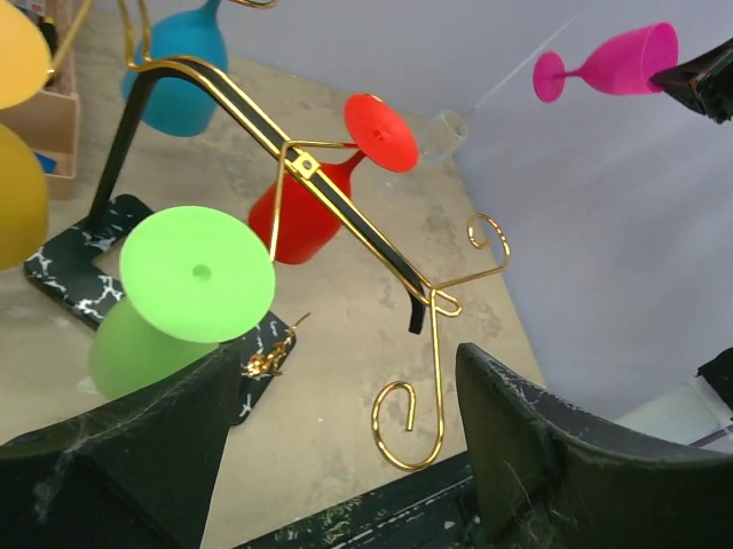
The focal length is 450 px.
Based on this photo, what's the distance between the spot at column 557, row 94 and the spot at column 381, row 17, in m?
0.328

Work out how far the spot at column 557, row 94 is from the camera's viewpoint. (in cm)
67.7

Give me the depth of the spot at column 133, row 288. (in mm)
199

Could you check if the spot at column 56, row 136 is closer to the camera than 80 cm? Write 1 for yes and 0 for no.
1

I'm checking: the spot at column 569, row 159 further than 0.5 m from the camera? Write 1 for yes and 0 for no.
1

